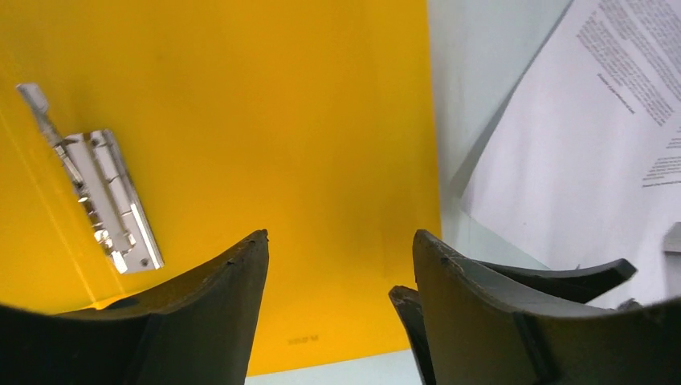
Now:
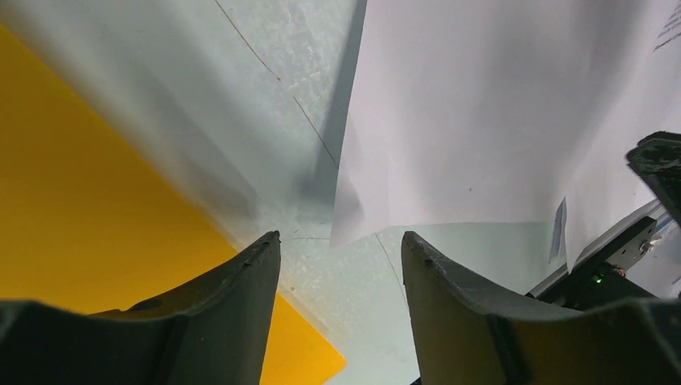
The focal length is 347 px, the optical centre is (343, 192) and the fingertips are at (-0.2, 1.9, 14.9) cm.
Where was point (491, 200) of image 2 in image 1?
[535, 237]
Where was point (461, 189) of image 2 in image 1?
[519, 220]
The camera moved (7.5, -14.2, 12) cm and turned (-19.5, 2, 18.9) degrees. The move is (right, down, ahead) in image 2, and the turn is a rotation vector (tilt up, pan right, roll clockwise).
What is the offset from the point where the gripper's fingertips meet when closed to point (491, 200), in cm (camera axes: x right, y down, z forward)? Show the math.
Same point in image 1: (535, 237)
Lens distortion: small
With the camera's turn undone = (535, 237) rotated by (19.5, -2, -18.9) degrees = (512, 55)
Shift in y = 55 - 200 = -145 px
Pixels from centre = 55 - 192 = -137 px
Depth = (focal length * move down - pixels from centre * move ahead) / shift = (347 * (-14.2) - (-137) * 12) / (-145) = (-4927.4 - (-1644)) / (-145) = -3283.4 / (-145) = 22.6 cm
Right of the camera = (x - centre x) * depth / focal length = (491 - 343) * 22.6 / 347 = 9.6 cm
Down from the camera = (y - centre y) * depth / focal length = (200 - 192) * 22.6 / 347 = 0.5 cm
From the fingertips = (right, down, depth) - fingertips = (9.6, 0.5, 22.6) - (-0.2, 1.9, 14.9) = (9.8, -1.4, 7.7) cm
Is that point where the fingertips would close? no
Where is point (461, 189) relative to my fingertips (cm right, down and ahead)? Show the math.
Same point in image 1: (519, 220)
Lens distortion: small
With the camera's turn undone = (519, 220) rotated by (19.5, -2, -18.9) degrees = (494, 42)
Shift in y = 42 - 189 = -147 px
Pixels from centre = 42 - 192 = -150 px
Depth = (focal length * move down - pixels from centre * move ahead) / shift = (347 * (-14.2) - (-150) * 12) / (-147) = (-4927.4 - (-1800)) / (-147) = -3127.4 / (-147) = 21.3 cm
Right of the camera = (x - centre x) * depth / focal length = (461 - 343) * 21.3 / 347 = 7.2 cm
Down from the camera = (y - centre y) * depth / focal length = (189 - 192) * 21.3 / 347 = -0.2 cm
From the fingertips = (right, down, depth) - fingertips = (7.2, -0.2, 21.3) - (-0.2, 1.9, 14.9) = (7.4, -2.1, 6.4) cm
Is that point where the fingertips would close? no
